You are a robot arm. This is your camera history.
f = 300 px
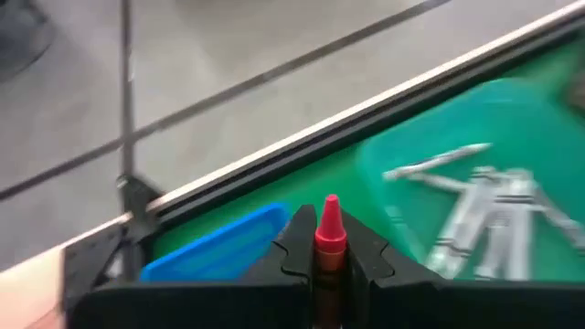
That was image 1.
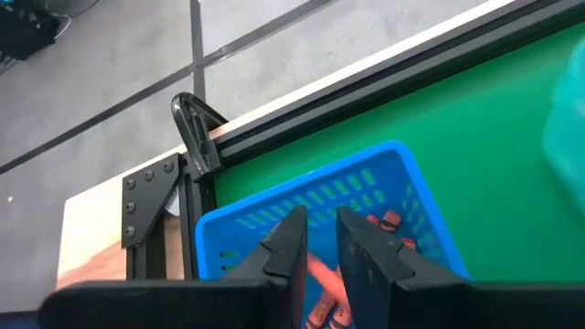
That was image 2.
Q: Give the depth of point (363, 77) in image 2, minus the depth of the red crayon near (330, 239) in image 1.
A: 12 cm
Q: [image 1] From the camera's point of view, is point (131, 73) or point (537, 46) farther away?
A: Point (131, 73)
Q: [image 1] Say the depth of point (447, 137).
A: 24 cm
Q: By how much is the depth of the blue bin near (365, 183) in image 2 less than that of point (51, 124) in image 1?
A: 170 cm
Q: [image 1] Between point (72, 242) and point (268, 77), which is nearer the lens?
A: Point (72, 242)
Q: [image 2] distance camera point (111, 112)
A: 180 cm
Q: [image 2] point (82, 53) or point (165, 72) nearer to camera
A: Point (165, 72)
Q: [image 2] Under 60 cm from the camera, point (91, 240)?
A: Yes
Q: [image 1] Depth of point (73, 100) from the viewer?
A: 191 cm
